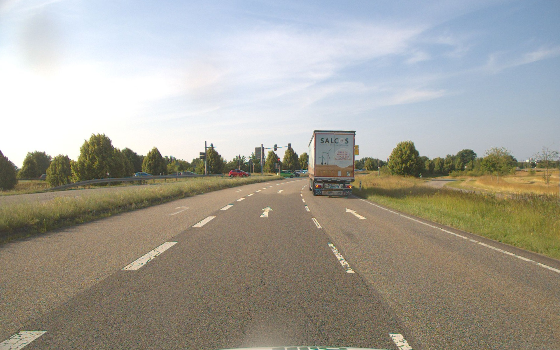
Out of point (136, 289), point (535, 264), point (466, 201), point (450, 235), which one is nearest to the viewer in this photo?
point (136, 289)

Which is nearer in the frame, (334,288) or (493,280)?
(334,288)

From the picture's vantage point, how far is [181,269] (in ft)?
24.7

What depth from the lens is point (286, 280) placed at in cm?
672

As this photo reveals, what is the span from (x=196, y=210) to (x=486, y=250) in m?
12.1

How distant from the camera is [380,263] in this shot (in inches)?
321

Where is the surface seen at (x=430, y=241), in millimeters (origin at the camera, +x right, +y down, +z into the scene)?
(3350, 1526, 10833)

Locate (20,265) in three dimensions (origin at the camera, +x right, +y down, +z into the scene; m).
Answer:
(-4.35, 1.47, 7.77)

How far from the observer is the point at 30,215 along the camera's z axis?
39.4 feet

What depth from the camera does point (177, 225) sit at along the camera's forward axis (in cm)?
1376

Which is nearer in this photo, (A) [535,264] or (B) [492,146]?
(A) [535,264]

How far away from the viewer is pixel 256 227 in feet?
43.2

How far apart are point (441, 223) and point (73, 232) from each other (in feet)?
35.5

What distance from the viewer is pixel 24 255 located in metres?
8.72

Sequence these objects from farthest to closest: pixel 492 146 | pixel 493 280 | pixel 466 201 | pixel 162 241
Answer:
1. pixel 492 146
2. pixel 466 201
3. pixel 162 241
4. pixel 493 280

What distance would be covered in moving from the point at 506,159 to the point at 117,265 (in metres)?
56.3

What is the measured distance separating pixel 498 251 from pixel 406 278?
3.59 m

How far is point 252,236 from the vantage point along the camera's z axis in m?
11.4

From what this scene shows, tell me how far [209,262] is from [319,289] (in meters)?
2.51

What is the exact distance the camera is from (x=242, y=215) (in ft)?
56.3

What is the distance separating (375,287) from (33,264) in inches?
219

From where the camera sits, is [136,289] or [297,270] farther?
[297,270]

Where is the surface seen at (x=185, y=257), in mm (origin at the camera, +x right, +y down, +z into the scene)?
(-1794, 1475, 8550)
